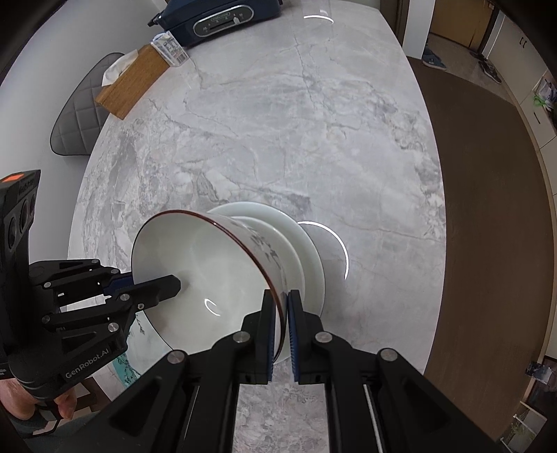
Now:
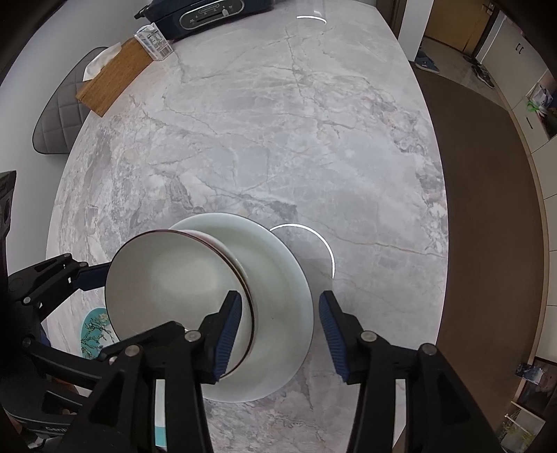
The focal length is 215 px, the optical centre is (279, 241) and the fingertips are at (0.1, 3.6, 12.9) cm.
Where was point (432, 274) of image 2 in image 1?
[431, 257]
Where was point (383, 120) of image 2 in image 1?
[385, 121]
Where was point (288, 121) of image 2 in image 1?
[300, 124]
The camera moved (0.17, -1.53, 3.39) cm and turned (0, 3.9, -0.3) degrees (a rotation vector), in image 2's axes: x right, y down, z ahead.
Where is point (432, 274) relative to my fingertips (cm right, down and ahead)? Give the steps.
Same point in image 1: (431, 257)
Lens distortion: large, but it has little effect on this depth
With the camera's turn undone = (431, 257) rotated by (0, -3.9, 0.3) degrees = (410, 257)
Parallax in x = 410 - 432 = -22 px
Pixels from centre = 410 - 279 = 131 px
Depth = (focal length * move right - pixels from centre * move ahead) / parallax = (215 * 0.17 - 131 * 3.39) / (-22) = (36.55 - 444.09) / (-22) = -407.54 / (-22) = 18.5 cm
Right of the camera ≈ 16.4 cm
Down from the camera ≈ 3.5 cm
From the fingertips = (right, down, depth) - fingertips = (16.4, 3.5, 18.5) - (0.1, 3.6, 12.9) = (16.3, -0.1, 5.6) cm
Between the fingers? no
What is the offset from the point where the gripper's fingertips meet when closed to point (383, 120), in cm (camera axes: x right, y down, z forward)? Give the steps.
Same point in image 1: (385, 121)
Lens distortion: too large to triangulate
Depth by eye ≈ 21.6 cm
Right of the camera ≈ 13.1 cm
Down from the camera ≈ -15.4 cm
From the fingertips = (right, down, depth) - fingertips = (13.1, -15.4, 21.6) - (0.1, 3.6, 12.9) = (13.0, -19.0, 8.7) cm
Between the fingers? no
